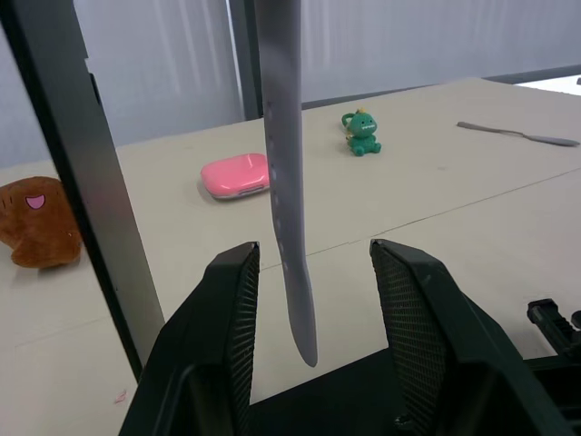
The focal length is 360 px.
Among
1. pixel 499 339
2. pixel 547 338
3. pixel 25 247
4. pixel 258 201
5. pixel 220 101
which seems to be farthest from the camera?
pixel 220 101

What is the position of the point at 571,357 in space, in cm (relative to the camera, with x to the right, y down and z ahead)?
(13.1, 6.5, 16.1)

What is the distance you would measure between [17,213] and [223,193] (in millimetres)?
181

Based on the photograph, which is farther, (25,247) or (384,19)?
(384,19)

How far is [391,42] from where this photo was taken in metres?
0.844

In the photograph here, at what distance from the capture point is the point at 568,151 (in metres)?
0.409

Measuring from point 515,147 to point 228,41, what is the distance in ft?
2.030

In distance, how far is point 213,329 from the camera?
0.206 ft

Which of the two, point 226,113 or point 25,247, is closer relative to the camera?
point 25,247

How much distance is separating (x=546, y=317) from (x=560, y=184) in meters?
0.221

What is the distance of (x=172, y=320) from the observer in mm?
66

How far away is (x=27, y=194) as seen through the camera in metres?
0.303

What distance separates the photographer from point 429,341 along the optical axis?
0.064m

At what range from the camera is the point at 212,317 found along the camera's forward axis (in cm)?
6.5

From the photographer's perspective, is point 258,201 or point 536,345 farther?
point 258,201

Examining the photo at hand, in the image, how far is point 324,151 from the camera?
48.5 centimetres

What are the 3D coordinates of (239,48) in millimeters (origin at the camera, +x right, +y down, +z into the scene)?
(-109, -375, 788)

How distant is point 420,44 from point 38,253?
89.7 cm

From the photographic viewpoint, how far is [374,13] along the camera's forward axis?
81.8 cm

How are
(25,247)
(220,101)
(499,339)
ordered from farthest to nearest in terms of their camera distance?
(220,101), (25,247), (499,339)

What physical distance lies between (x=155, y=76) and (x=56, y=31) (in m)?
0.790

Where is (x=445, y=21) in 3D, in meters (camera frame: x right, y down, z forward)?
(0.383, -0.476, 0.853)

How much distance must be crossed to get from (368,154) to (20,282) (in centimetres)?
38.6
